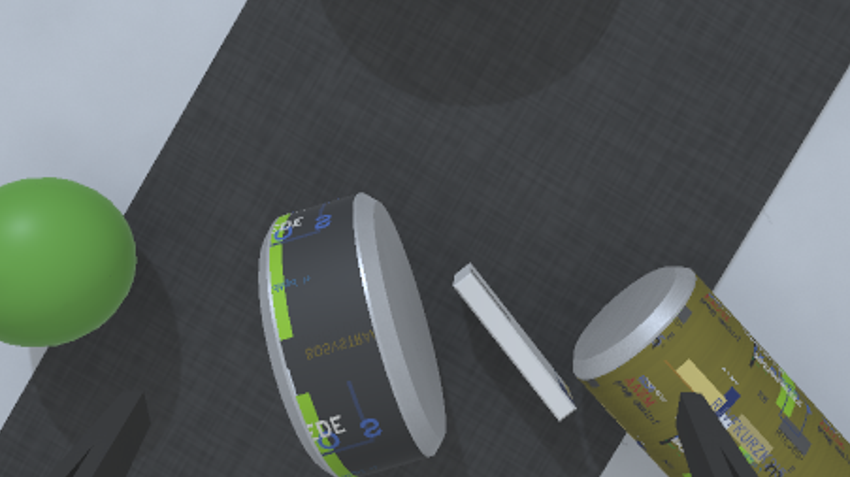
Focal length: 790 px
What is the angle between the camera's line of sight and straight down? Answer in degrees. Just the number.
7

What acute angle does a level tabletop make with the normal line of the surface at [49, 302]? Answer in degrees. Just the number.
53

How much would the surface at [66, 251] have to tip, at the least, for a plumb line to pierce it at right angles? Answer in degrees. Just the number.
43

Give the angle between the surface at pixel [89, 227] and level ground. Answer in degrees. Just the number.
64

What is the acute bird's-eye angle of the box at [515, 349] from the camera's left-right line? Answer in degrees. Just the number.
52

